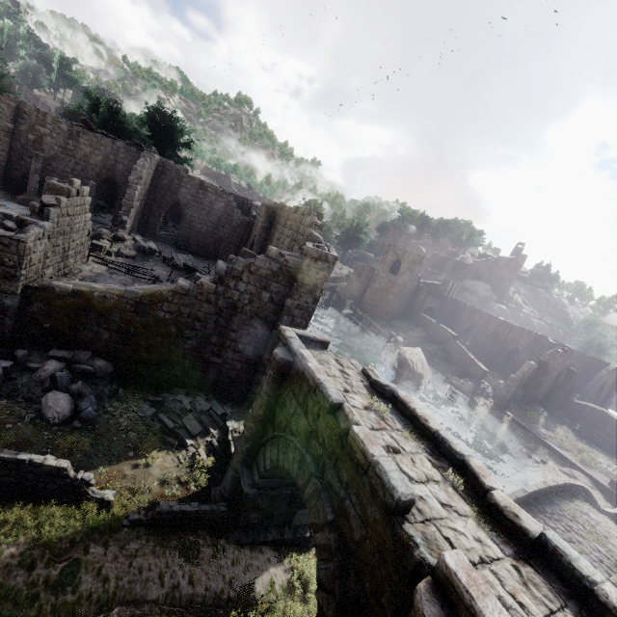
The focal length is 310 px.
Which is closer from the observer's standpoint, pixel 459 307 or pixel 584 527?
pixel 584 527

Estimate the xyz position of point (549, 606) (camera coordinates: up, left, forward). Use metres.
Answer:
(-3.59, -2.90, 3.71)

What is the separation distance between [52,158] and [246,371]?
25348 mm

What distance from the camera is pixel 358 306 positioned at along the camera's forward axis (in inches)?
2077

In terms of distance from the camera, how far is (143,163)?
22609 mm

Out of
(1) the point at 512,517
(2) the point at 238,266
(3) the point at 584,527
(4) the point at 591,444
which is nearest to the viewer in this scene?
(1) the point at 512,517

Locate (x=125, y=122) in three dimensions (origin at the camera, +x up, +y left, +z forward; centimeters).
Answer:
(2216, 2182, 3684)

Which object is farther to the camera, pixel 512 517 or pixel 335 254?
pixel 335 254

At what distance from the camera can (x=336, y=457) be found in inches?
214

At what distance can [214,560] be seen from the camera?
7.62m

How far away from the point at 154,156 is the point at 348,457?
27.4 m

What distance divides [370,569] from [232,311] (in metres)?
9.53

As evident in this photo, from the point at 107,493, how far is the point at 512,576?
841 cm

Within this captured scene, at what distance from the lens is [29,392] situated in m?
9.14

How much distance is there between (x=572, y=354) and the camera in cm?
3406

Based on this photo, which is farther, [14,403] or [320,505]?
[14,403]

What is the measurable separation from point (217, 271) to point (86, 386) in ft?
18.4

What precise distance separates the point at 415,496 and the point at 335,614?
2.31 m

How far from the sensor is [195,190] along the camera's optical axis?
27875mm

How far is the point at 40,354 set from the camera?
10.2 metres

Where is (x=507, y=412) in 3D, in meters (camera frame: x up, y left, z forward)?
(-10.82, -20.79, 32.22)

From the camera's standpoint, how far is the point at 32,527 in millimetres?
6309

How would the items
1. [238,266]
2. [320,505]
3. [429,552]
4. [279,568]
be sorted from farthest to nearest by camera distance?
[238,266], [279,568], [320,505], [429,552]
